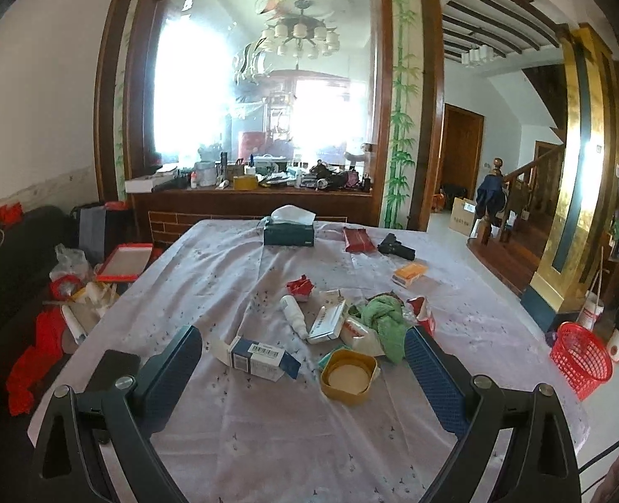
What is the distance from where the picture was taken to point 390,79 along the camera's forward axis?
878mm

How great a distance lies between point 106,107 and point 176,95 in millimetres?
486

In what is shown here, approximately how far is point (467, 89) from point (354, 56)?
13.578ft

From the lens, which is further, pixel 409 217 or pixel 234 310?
pixel 409 217

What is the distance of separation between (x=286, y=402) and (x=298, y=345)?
0.11 meters

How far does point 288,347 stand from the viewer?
390 millimetres

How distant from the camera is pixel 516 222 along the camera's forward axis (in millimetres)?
2583

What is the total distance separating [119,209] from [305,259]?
3.278 feet

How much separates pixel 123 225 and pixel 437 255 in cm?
137.0

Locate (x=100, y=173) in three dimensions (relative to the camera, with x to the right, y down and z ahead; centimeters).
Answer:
(-115.0, -43.6, 102.0)

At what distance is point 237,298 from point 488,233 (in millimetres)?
3383

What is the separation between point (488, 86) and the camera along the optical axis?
3.44 m

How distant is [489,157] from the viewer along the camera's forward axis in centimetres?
412.7

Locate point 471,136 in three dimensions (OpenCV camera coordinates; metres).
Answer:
(3.271, -2.318, 4.025)

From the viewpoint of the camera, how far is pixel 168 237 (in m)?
1.14

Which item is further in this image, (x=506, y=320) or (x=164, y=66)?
(x=164, y=66)

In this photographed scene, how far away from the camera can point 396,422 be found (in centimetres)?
26.4

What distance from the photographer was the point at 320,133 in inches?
60.36

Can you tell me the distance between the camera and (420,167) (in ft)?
3.68

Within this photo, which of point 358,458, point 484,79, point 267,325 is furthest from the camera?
point 484,79

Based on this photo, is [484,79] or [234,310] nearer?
[234,310]

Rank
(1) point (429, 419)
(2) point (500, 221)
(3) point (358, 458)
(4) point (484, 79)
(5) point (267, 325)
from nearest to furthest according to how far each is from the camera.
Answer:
(3) point (358, 458) < (1) point (429, 419) < (5) point (267, 325) < (2) point (500, 221) < (4) point (484, 79)

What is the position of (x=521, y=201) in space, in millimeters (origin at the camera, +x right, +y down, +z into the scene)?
(2945, -706, 2618)
